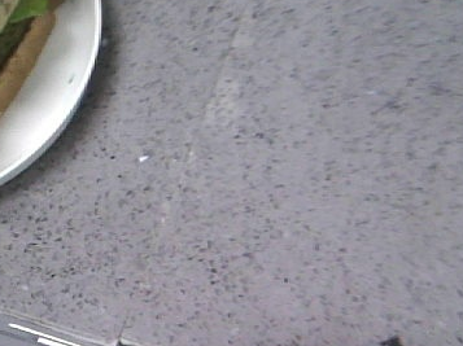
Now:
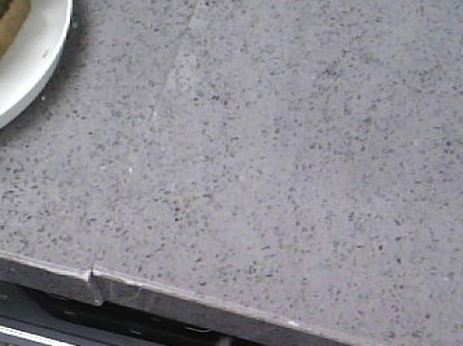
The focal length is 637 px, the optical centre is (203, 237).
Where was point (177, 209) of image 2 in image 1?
[213, 270]
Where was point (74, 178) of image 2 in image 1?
[101, 230]
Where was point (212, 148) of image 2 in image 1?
[254, 197]
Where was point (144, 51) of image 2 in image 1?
[180, 75]
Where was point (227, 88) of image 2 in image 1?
[273, 124]
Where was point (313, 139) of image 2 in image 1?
[369, 189]
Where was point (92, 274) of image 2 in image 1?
[120, 343]
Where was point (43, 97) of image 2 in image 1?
[68, 133]
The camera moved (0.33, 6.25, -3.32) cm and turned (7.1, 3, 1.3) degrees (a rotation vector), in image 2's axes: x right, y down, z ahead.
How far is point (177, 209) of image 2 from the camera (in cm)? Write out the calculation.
Match in image 1: (213, 270)
Lens distortion: small
Without the rotation = (213, 270) rotated by (-7.1, -3, -1.3) degrees = (181, 350)
Shift in y = 350 - 209 = 141 px
Pixels from centre = 350 - 237 = 113 px
Depth = (focal length × move down - pixels from centre × move ahead) / shift = (637 × 6.25 - 113 × (-3.32)) / 141 = (3981.25 - (-375.16)) / 141 = 4356.41 / 141 = 30.9 cm
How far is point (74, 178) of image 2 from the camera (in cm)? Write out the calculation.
Match in image 1: (101, 230)
Lens distortion: small
Without the rotation = (101, 230) rotated by (-7.1, -3, -1.3) degrees = (66, 312)
Shift in y = 312 - 178 = 134 px
Pixels from centre = 312 - 237 = 75 px
Depth = (focal length × move down - pixels from centre × move ahead) / shift = (637 × 6.25 - 75 × (-3.32)) / 134 = (3981.25 - (-249)) / 134 = 4230.25 / 134 = 31.6 cm
